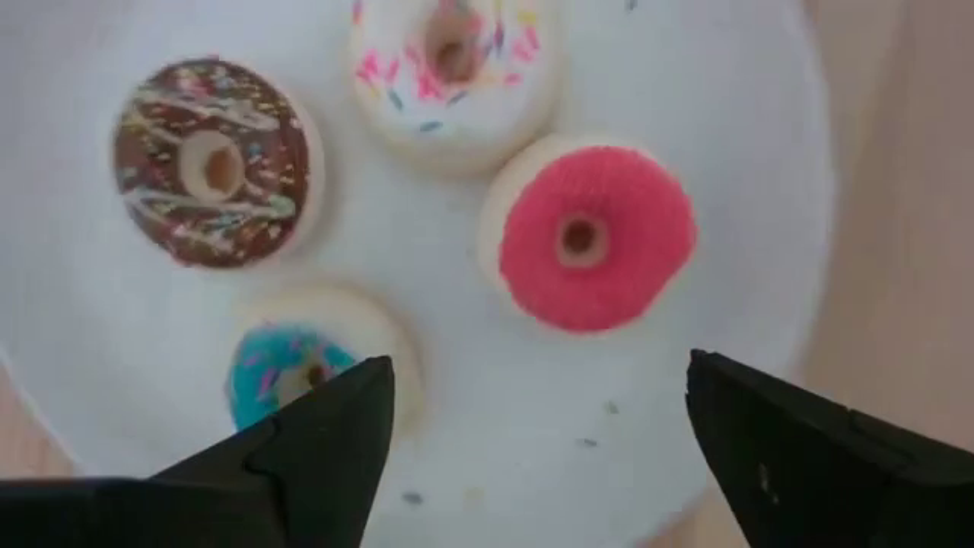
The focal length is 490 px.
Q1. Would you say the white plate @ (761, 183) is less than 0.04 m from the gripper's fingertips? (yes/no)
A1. no

